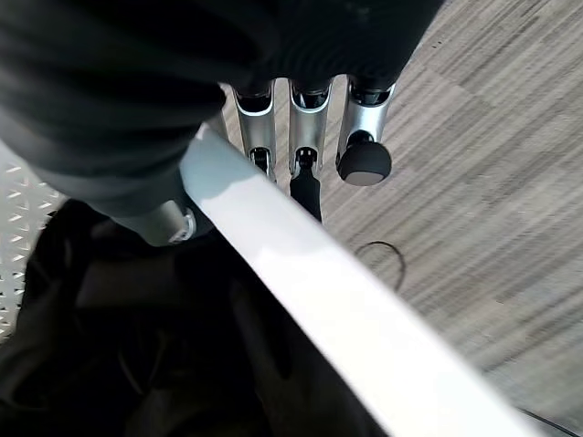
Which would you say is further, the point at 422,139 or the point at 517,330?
the point at 422,139

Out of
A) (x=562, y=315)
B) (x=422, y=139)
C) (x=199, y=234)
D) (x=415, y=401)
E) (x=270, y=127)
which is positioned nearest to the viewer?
(x=415, y=401)

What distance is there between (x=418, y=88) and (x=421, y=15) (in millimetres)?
821

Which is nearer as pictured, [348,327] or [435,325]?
[348,327]

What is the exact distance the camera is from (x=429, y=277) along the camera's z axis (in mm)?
638

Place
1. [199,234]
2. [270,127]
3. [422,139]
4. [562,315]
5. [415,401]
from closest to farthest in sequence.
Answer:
[415,401], [199,234], [270,127], [562,315], [422,139]

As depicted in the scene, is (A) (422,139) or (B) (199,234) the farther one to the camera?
(A) (422,139)

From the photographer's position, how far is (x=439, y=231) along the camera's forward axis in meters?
0.654

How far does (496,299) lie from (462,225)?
157 mm

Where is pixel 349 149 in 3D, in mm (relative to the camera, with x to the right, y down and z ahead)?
(24, -29, 122)

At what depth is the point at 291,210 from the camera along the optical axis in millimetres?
81

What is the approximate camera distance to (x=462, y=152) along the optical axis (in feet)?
2.202

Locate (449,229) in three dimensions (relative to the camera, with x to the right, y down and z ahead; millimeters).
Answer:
(340, 25, 643)

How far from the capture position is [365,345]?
6.8cm

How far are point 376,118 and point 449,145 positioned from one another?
0.677 metres

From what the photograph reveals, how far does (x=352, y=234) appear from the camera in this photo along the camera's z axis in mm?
775

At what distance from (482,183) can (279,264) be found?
68.8 cm

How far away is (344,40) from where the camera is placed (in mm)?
67

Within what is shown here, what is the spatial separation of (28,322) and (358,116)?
203 millimetres

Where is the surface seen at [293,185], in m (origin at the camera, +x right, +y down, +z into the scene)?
(0.001, -0.016, 0.145)

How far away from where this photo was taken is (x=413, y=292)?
64.7 cm

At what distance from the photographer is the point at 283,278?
0.077 metres
